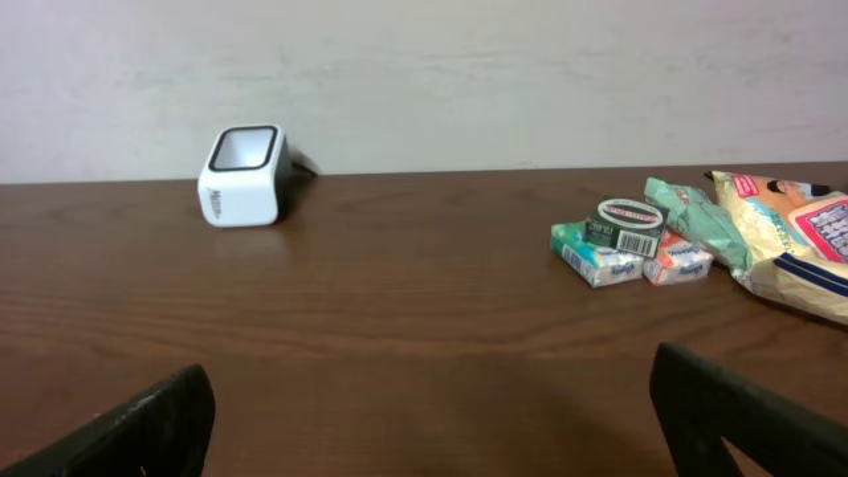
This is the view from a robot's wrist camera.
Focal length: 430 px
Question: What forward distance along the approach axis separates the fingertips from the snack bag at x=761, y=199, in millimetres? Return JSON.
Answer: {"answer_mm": 309}

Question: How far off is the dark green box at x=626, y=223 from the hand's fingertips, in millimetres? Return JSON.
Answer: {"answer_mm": 336}

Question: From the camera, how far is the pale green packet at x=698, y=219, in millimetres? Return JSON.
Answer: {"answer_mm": 395}

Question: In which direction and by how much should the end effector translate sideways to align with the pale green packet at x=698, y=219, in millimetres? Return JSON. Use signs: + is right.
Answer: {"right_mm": 256}

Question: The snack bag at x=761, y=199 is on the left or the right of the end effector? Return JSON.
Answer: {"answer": "right"}

